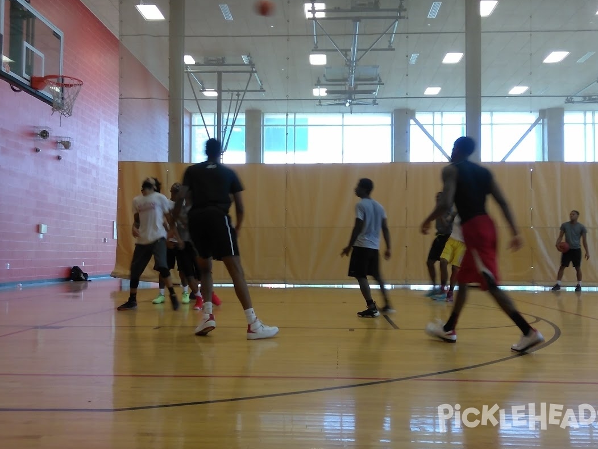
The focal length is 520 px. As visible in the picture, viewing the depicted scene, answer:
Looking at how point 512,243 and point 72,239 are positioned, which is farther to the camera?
point 72,239

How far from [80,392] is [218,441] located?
1.10m

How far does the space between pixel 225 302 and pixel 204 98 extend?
18.0 ft

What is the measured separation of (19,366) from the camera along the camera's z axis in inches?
133

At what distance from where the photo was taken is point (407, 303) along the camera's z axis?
8.06m

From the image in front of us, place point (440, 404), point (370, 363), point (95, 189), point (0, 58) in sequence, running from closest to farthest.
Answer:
1. point (440, 404)
2. point (370, 363)
3. point (0, 58)
4. point (95, 189)

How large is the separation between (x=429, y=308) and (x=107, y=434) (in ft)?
19.0

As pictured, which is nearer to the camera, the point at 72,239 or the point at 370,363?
the point at 370,363

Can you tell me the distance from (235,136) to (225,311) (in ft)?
19.8

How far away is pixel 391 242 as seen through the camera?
1154 cm

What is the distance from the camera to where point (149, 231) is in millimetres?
6614

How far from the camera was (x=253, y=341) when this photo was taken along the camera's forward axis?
173 inches

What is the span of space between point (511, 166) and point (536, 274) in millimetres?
2458

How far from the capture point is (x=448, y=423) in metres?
2.30

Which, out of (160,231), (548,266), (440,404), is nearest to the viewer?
(440,404)

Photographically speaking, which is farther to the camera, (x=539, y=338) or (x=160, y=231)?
(x=160, y=231)

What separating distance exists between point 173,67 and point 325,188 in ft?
14.5

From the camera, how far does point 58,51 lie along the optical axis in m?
10.8

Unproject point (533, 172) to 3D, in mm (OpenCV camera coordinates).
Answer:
(5216, -1163, 11511)

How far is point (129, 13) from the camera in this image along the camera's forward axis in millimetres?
11834

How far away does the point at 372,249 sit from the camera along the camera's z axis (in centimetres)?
615

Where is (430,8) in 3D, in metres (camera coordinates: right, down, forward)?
(2.90, -4.76, 11.40)

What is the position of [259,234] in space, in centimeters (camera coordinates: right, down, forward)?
(-89, 22, 1171)
